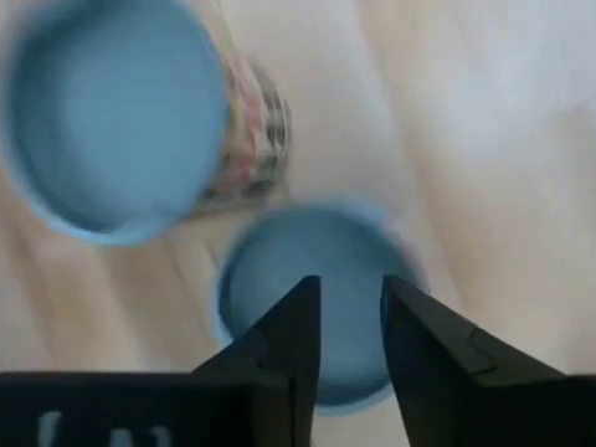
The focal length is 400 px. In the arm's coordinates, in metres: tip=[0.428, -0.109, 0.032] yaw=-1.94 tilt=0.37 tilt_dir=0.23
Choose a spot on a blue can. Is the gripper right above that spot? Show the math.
Blue can: at (350, 288)
Where the gripper would land: (366, 272)
Gap right in the picture ≈ -0.005 m
Gap up in the picture ≈ -0.006 m
Picture right, in the arm's axes = (cos(yaw), sin(yaw)) = (cos(-1.94), sin(-1.94)) = (-0.361, -0.933)
Picture up, in the arm's axes = (-sin(yaw), cos(yaw)) = (0.933, -0.361)
Move = gap right * picture right + gap up * picture up = -0.005 * (-0.361, -0.933) + (-0.006) * (0.933, -0.361) = (-0.004, 0.007) m
Target = tip + move = (0.428, -0.109) + (-0.004, 0.007) = (0.424, -0.102) m
Distance to move = sqrt((-0.004)^2 + 0.007^2) = 0.008 m
Lined up (within 0.02 m)? 0.008 < 0.02, so yes
